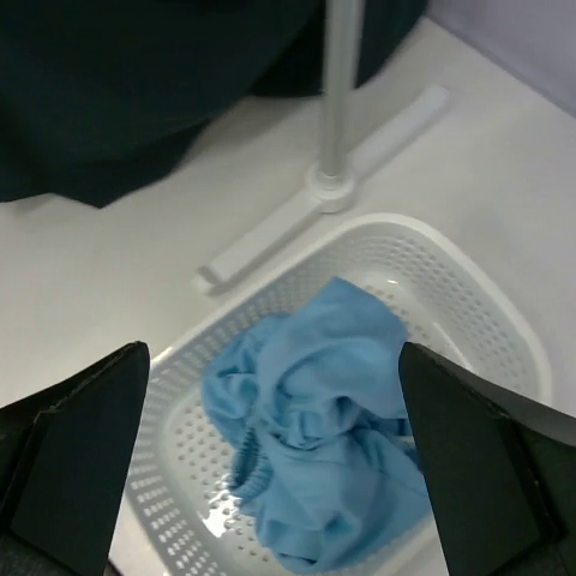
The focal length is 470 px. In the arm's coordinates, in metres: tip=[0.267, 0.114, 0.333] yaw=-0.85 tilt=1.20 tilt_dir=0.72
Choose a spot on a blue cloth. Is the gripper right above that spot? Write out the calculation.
Blue cloth: pixel (301, 393)
Spot straight below the gripper: (276, 410)
Error right in the picture ~ 0.018 m
Error up in the picture ~ 0.010 m
Picture right, in the arm's axes = (cos(yaw), sin(yaw)) = (cos(-0.85), sin(-0.85)) = (0.660, -0.751)
Picture up, in the arm's axes = (-sin(yaw), cos(yaw)) = (0.751, 0.660)
Move = error right * picture right + error up * picture up = 0.018 * (0.660, -0.751) + 0.010 * (0.751, 0.660) = (0.019, -0.007) m
Target = tip + move = (0.267, 0.114) + (0.019, -0.007) = (0.286, 0.107) m
Length of the move = sqrt(0.019**2 + (-0.007)**2) = 0.02025 m
Lined up (within 0.02 m)? 0.02025 >= 0.02, so no
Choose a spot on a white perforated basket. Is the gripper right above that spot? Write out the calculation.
White perforated basket: pixel (456, 312)
Spot straight below the gripper: (276, 410)
Error right in the picture ~ 0.176 m
Error up in the picture ~ 0.099 m
Picture right, in the arm's axes = (cos(yaw), sin(yaw)) = (cos(-0.85), sin(-0.85)) = (0.660, -0.751)
Picture up, in the arm's axes = (-sin(yaw), cos(yaw)) = (0.751, 0.660)
Move = error right * picture right + error up * picture up = 0.176 * (0.660, -0.751) + 0.099 * (0.751, 0.660) = (0.191, -0.067) m
Target = tip + move = (0.267, 0.114) + (0.191, -0.067) = (0.458, 0.047) m
Length of the move = sqrt(0.191**2 + (-0.067)**2) = 0.202 m
Lined up (within 0.02 m)? 0.202 >= 0.02, so no
